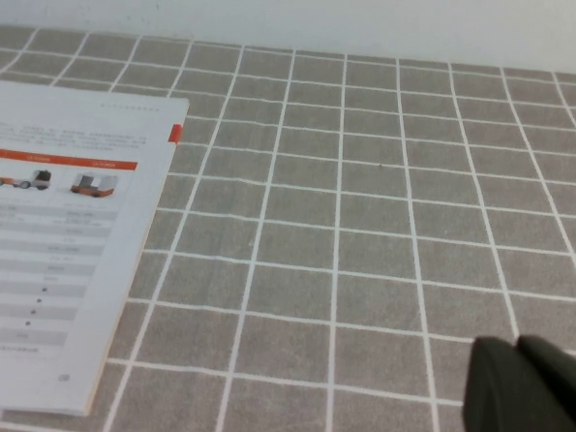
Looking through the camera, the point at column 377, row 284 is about 33.5 cm away.
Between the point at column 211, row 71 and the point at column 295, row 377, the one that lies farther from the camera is the point at column 211, row 71.
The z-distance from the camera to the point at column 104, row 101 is 46.5 cm.
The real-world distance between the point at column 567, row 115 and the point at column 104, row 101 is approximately 38.2 cm.
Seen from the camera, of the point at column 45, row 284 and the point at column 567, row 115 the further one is the point at column 567, row 115.
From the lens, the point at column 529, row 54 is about 55.3 cm away.
